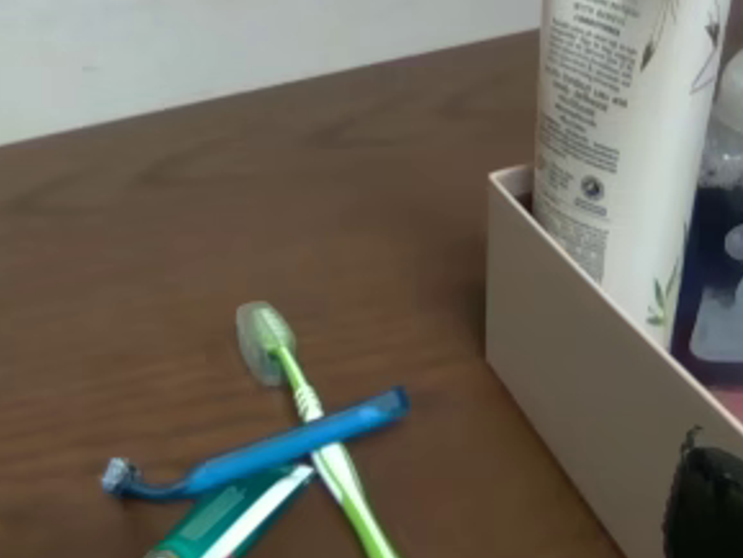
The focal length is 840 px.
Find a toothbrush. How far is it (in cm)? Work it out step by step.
Pixel: (289, 446)
Edges: (106, 489), (402, 415)
Apparent span = √((402 − 106)² + (489 − 415)²) = 305 px
True span ≈ 11.7 cm
Distance = focal length × true span ÷ apparent span = 840 × 11.7 ÷ 305 = 32.2 cm
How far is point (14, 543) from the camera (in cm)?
31.0
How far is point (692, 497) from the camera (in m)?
0.08
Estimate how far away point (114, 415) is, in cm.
36.1
